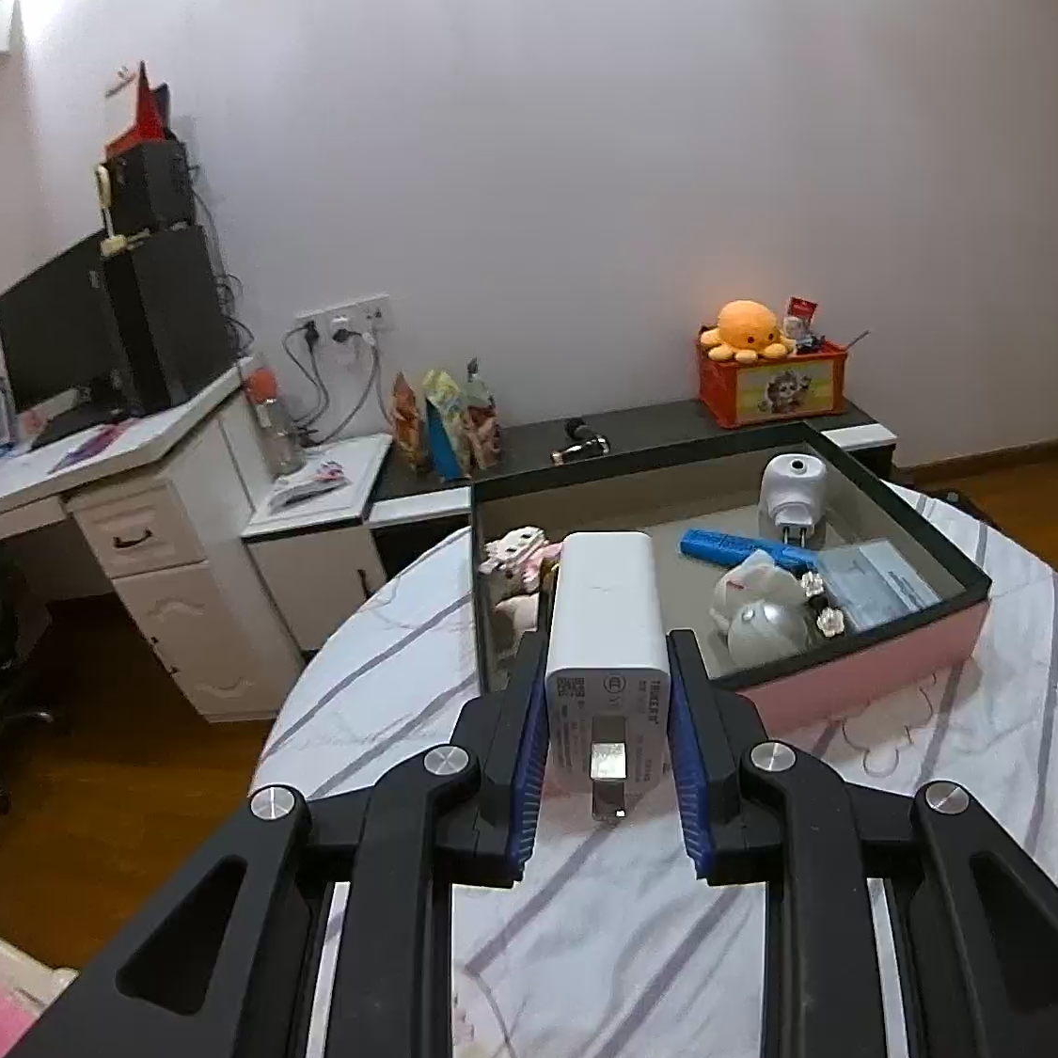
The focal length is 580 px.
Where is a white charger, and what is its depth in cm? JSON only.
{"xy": [607, 650], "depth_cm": 10.4}
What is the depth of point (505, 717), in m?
0.090
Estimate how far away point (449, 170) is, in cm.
114.2
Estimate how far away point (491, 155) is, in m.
1.141
